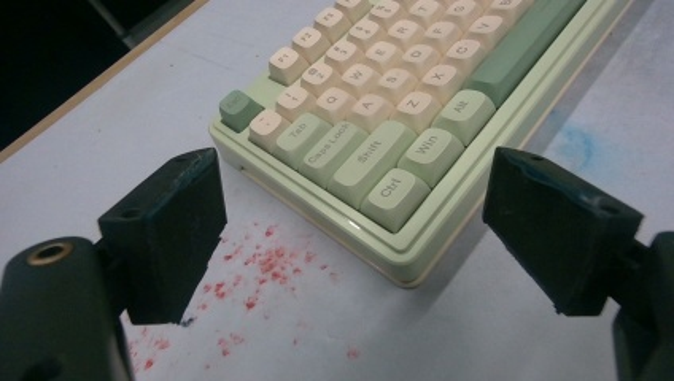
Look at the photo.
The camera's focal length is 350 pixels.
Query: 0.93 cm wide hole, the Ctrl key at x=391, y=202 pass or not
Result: no
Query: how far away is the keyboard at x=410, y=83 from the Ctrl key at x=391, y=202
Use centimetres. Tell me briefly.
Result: The distance separating the Ctrl key at x=391, y=202 and the keyboard at x=410, y=83 is roughly 6.5 cm.
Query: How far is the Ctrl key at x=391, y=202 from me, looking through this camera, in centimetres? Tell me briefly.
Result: The Ctrl key at x=391, y=202 appears at a camera distance of 12.6 cm.
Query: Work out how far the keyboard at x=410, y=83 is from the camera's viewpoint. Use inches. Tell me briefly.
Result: Relative to the camera, the keyboard at x=410, y=83 sits at a depth of 6.3 in.
